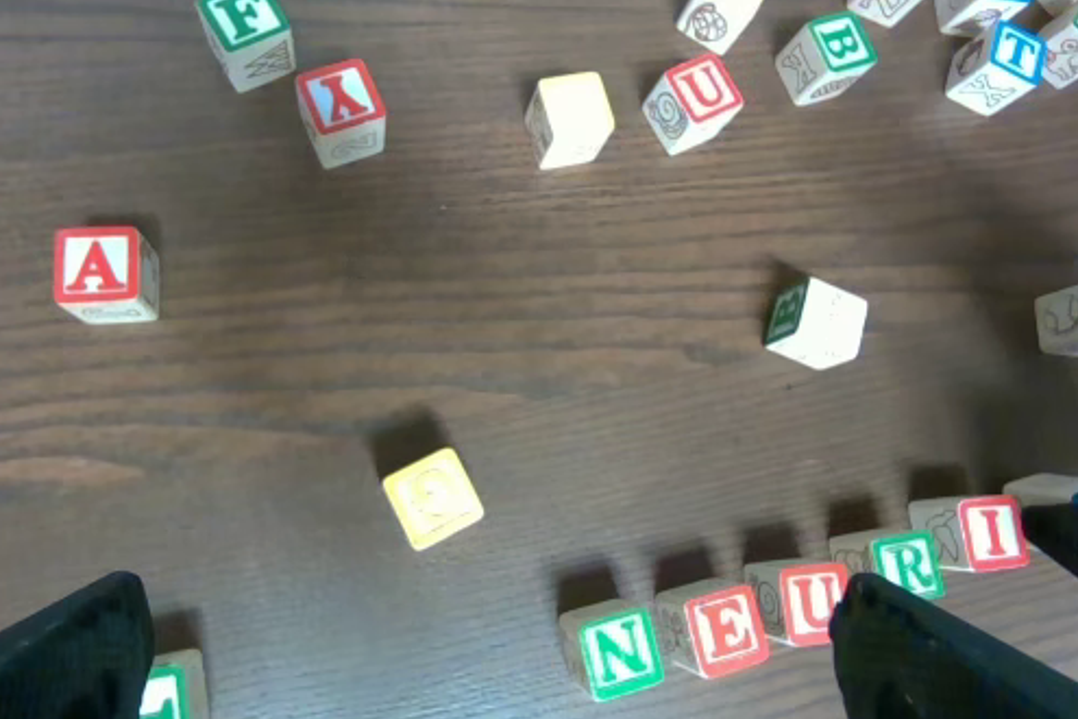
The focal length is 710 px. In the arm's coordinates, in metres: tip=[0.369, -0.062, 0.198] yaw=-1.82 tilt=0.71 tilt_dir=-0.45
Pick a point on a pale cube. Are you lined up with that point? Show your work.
Pale cube: at (817, 312)
Spot straight below the gripper: (393, 562)
Error right in the image ≈ 0.180 m
Error up in the image ≈ 0.110 m
Image right, in the arm's axes = (cos(yaw), sin(yaw)) = (cos(-1.82), sin(-1.82)) = (-0.247, -0.969)
Image up, in the arm's axes = (-sin(yaw), cos(yaw)) = (0.969, -0.247)
Move = error right * image right + error up * image up = 0.180 * (-0.247, -0.969) + 0.110 * (0.969, -0.247) = (0.062, -0.202) m
Target = tip + move = (0.369, -0.062) + (0.062, -0.202) = (0.431, -0.264) m
Distance to move = sqrt(0.062^2 + (-0.202)^2) = 0.211 m
Lined up (within 0.02 m)? 0.211 >= 0.02, so no
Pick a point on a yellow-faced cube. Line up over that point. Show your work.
Yellow-faced cube: at (434, 502)
Spot straight below the gripper: (393, 562)
Error right in the image ≈ 0.013 m
Error up in the image ≈ 0.024 m
Image right, in the arm's axes = (cos(yaw), sin(yaw)) = (cos(-1.82), sin(-1.82)) = (-0.247, -0.969)
Image up, in the arm's axes = (-sin(yaw), cos(yaw)) = (0.969, -0.247)
Move = error right * image right + error up * image up = 0.013 * (-0.247, -0.969) + 0.024 * (0.969, -0.247) = (0.020, -0.019) m
Target = tip + move = (0.369, -0.062) + (0.020, -0.019) = (0.389, -0.081) m
Distance to move = sqrt(0.020^2 + (-0.019)^2) = 0.028 m
Lined up already (within 0.02 m)? 0.028 >= 0.02, so no
